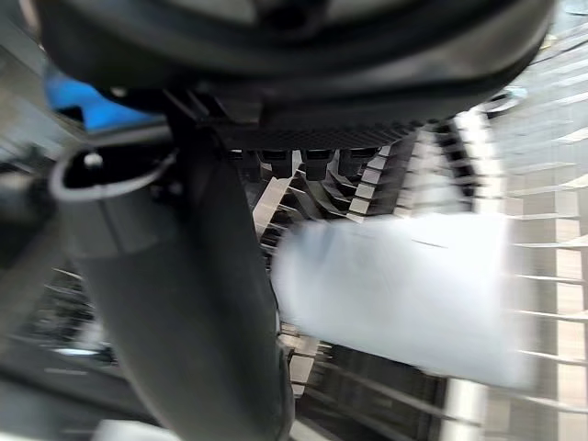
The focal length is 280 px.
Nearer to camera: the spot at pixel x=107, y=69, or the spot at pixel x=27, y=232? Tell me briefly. Pretty sure it's the spot at pixel x=107, y=69.
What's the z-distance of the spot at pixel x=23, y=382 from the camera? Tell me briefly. 5.4in.
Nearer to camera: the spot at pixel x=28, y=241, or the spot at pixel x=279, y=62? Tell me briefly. That's the spot at pixel x=279, y=62.
